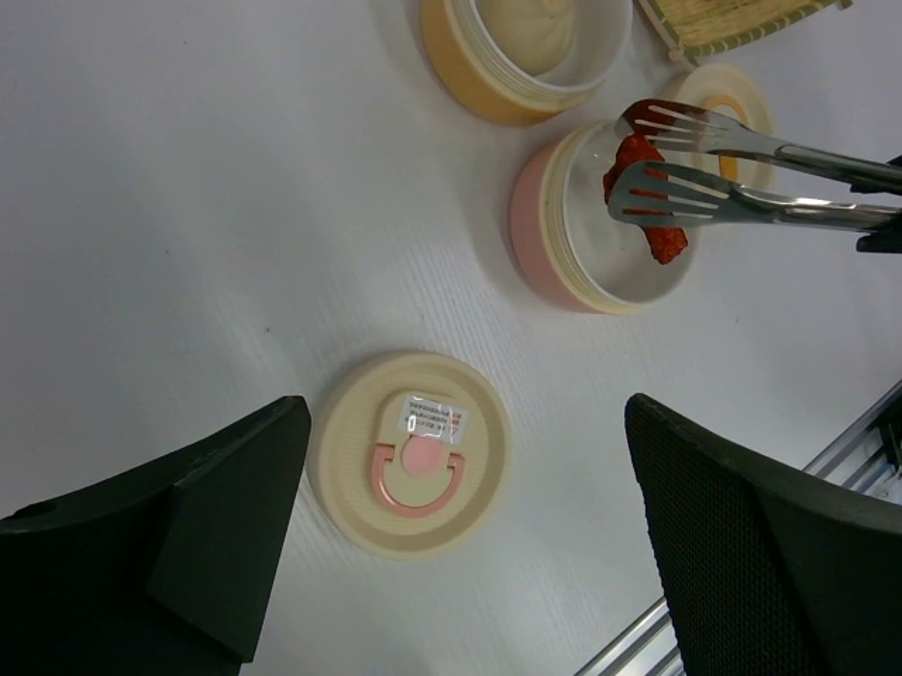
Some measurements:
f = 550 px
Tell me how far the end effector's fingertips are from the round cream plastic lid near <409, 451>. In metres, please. 0.158
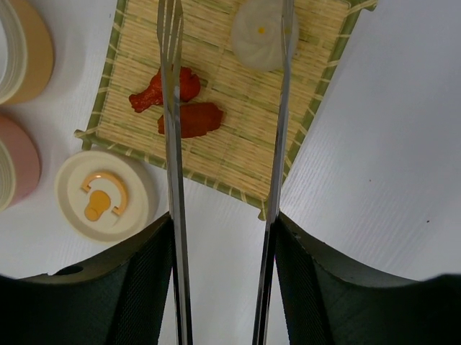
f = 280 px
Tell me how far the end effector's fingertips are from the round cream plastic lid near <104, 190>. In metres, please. 0.212
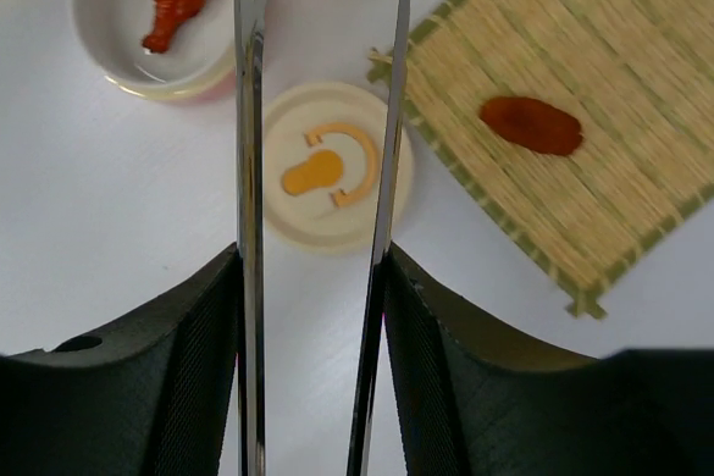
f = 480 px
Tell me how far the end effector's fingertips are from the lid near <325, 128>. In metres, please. 0.179
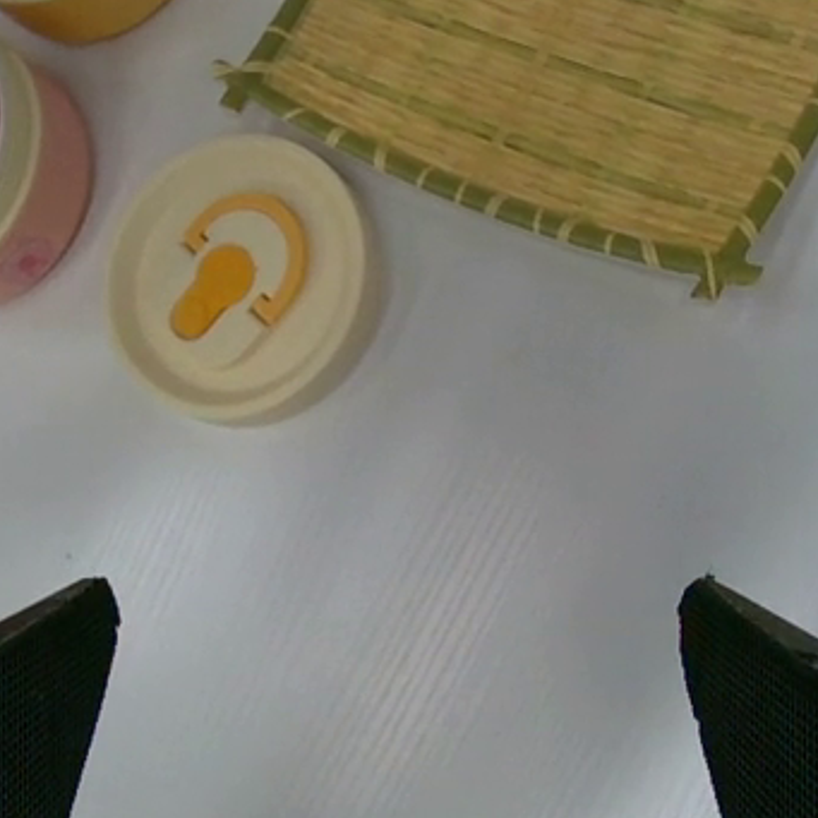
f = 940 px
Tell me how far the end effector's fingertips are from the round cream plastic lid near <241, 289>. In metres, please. 0.243
